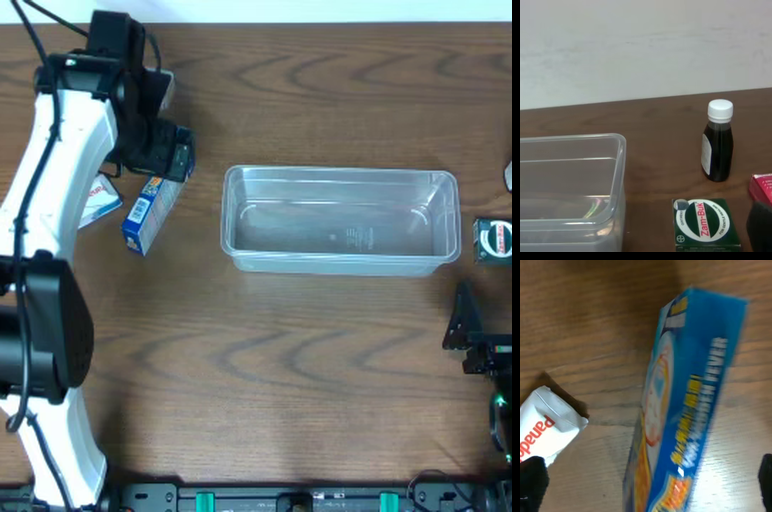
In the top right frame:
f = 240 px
How far must I translate sideways so my jaws align with the dark bottle at pixel (717, 141)? Roughly is fine. Spell it out.
Right: four inches
Aligning with the green Zam-Buk box at pixel (705, 228). Lateral correction? Vertical correction? Roughly is fine. Spell it out.
Right: three inches; down: five inches
What is the projected distance from the fingertips to the dark bottle at pixel (717, 141) along the approach direction? Roughly is fine. Spell it out.
Eight inches
How far in front of the end effector tip, along its axis, is the green Zam-Buk box at pixel (705, 228)? Roughly is fine. Spell it out.
Four inches
